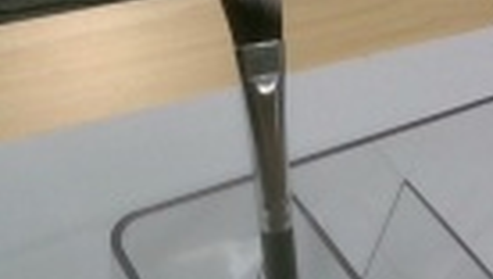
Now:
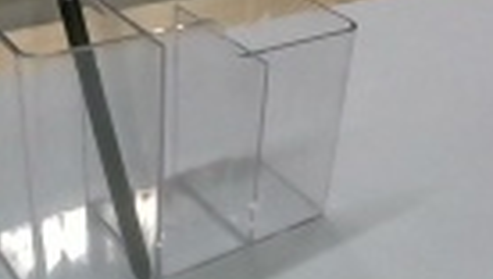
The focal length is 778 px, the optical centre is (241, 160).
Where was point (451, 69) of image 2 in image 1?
out of view
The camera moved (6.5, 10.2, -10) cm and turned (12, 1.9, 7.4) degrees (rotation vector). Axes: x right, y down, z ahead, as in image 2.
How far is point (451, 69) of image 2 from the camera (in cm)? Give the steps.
In image 1: out of view, so can't triangulate
Depth by eye ≈ 45.6 cm
